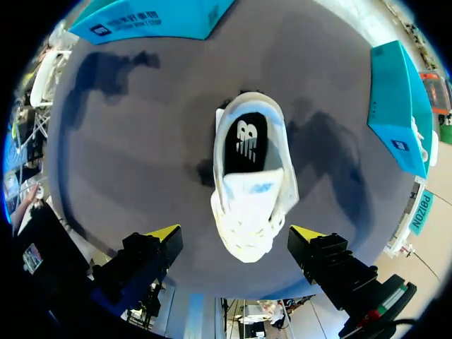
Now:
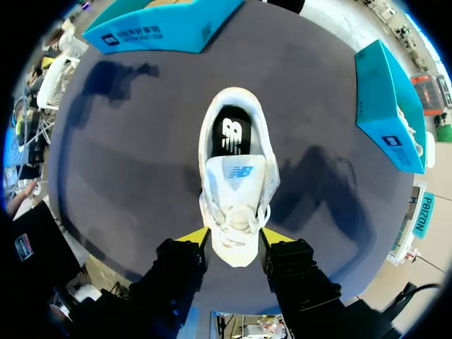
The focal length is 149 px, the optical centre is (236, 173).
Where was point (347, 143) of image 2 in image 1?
[357, 142]
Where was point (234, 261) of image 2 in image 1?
[246, 258]
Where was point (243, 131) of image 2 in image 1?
[258, 135]
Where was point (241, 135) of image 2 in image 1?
[256, 138]
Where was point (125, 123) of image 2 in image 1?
[124, 120]
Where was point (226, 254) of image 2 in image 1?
[239, 253]
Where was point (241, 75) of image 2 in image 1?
[253, 65]
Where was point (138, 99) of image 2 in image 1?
[137, 94]
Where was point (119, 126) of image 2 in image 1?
[118, 123]
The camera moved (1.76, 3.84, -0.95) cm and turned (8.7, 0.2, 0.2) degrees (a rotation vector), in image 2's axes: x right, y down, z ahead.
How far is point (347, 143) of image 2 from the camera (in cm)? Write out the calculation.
Same point in image 1: (357, 142)
Lens distortion: too large to triangulate
Depth by eye ≈ 27.9 cm
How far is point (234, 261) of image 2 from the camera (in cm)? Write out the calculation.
Same point in image 1: (246, 258)
Lens distortion: too large to triangulate
Depth by eye ≈ 21.8 cm
